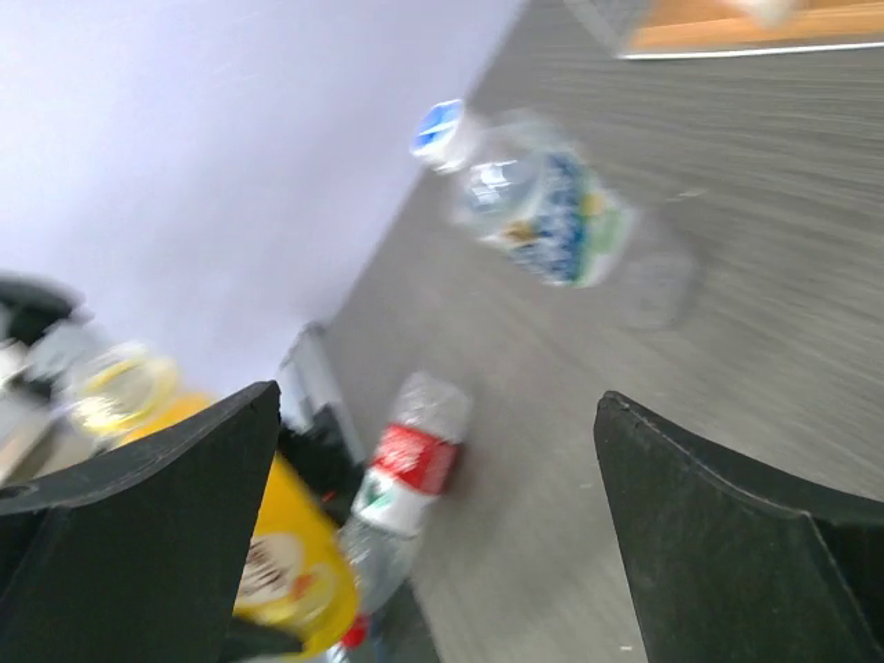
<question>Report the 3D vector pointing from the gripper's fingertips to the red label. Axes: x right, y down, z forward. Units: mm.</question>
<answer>-19, 82, 282</answer>
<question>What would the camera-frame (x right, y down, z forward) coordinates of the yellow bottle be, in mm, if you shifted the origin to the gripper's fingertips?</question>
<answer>-101, 3, 27</answer>
